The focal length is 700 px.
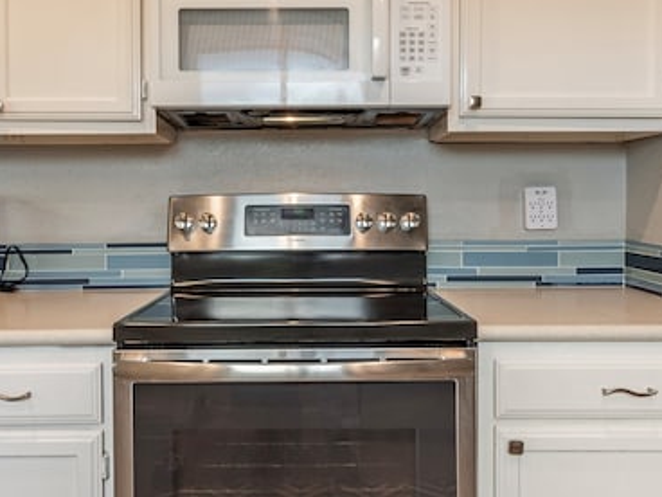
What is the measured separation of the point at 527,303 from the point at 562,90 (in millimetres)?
530

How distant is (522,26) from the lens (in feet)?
5.57

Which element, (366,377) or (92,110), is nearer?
(366,377)

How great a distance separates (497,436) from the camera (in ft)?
4.86

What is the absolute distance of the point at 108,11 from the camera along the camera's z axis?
1.65m

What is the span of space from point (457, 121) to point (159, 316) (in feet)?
2.79

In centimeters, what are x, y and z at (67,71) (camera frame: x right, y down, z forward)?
(-65, -43, 166)

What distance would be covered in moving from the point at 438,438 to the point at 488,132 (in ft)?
2.50

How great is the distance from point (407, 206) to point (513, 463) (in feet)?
2.43

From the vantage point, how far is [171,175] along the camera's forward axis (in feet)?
6.54

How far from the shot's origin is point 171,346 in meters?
1.40

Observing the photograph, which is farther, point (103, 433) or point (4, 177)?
point (4, 177)

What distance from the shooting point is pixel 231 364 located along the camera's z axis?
1.40 meters

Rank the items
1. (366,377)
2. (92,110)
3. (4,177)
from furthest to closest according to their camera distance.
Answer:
(4,177), (92,110), (366,377)

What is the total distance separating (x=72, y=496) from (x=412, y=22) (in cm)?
128

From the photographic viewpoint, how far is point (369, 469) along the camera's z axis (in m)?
1.45

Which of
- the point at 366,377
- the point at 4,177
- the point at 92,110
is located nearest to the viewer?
the point at 366,377

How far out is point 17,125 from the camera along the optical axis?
168cm

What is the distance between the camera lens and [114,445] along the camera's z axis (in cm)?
142

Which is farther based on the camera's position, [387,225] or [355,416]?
[387,225]

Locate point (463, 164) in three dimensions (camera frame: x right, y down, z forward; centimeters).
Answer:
(38, -25, 204)

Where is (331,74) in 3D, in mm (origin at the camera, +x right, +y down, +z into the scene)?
(1, -410, 1626)

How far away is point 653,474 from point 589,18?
104 cm
